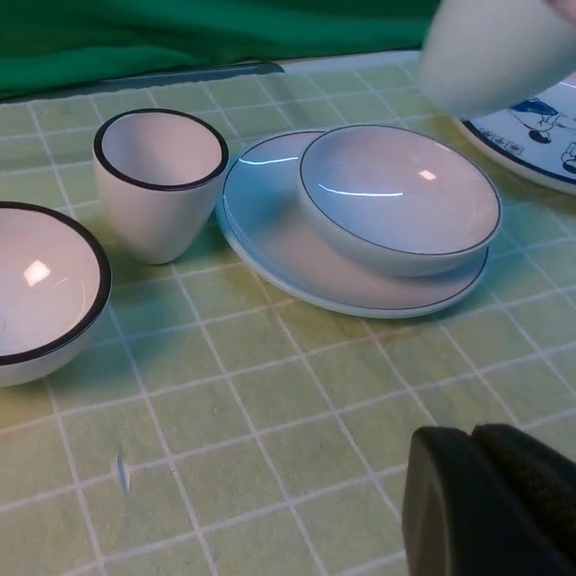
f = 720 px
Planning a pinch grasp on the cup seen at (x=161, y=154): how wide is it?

6.9 centimeters

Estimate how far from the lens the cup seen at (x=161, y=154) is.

43.9 centimeters

